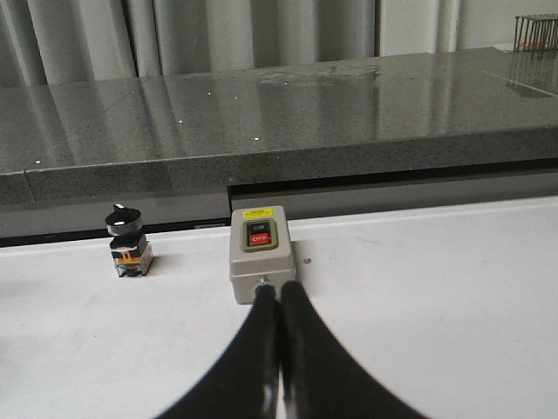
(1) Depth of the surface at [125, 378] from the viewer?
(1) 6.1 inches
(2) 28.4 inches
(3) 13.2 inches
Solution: (3)
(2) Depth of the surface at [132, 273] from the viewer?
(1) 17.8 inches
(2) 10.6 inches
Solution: (1)
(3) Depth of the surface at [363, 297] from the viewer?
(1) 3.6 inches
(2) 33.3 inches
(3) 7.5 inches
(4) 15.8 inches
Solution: (4)
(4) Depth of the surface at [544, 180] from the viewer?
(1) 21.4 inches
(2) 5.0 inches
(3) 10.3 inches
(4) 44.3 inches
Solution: (1)
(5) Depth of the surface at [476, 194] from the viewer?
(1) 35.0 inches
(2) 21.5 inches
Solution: (2)
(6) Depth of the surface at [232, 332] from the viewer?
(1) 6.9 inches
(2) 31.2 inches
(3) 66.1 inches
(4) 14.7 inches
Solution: (4)
